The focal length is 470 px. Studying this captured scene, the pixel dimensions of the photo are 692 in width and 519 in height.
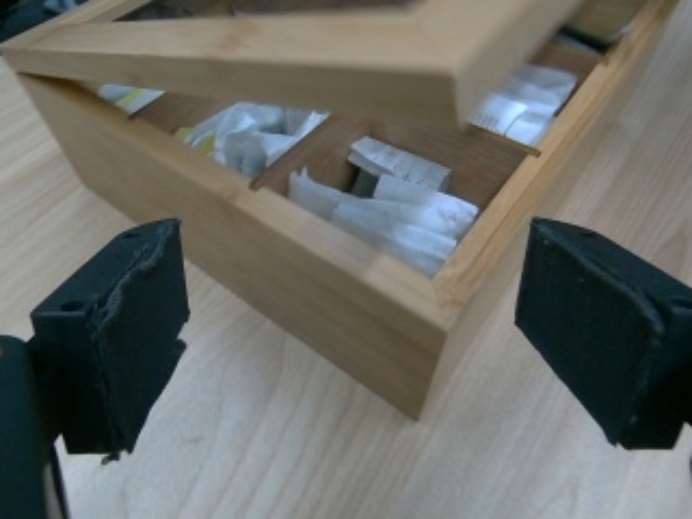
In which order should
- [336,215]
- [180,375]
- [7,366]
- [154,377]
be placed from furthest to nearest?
[180,375] > [336,215] > [154,377] > [7,366]

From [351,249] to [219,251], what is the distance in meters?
0.078

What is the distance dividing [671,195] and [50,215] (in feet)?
1.113

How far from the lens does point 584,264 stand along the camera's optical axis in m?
0.076

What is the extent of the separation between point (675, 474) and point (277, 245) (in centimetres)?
16.4

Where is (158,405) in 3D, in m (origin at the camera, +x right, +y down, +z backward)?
(-0.078, 0.060, -0.190)

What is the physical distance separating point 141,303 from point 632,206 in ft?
0.836

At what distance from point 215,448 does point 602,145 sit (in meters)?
0.264

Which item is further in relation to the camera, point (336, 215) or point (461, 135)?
point (461, 135)

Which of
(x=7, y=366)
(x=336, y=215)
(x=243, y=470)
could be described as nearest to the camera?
(x=7, y=366)

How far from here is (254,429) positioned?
7.23 inches

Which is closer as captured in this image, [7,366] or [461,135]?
[7,366]

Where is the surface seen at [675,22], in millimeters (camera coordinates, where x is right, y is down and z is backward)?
(247, -178, -363)

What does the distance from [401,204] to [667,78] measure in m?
0.257

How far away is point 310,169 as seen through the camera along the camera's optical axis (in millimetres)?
181

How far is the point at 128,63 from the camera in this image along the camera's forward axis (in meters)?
0.150

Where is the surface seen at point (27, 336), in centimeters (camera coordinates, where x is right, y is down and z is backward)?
(-14.9, 3.6, -21.0)

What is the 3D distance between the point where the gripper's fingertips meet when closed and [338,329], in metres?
0.065

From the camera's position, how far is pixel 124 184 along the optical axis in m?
0.220

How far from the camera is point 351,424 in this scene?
18.5cm

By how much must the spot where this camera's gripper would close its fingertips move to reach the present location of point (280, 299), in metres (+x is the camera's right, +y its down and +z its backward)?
(-0.031, 0.014, -0.076)

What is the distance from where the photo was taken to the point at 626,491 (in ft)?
0.559

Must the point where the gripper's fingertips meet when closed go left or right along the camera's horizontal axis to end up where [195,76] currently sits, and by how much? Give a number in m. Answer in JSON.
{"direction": "left", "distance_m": 0.047}

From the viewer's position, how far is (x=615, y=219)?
0.246m

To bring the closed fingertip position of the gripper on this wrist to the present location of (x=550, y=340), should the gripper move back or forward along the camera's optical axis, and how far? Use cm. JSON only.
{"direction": "back", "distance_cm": 2.5}

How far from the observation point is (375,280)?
0.136 metres

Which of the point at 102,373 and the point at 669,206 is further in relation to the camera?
the point at 669,206
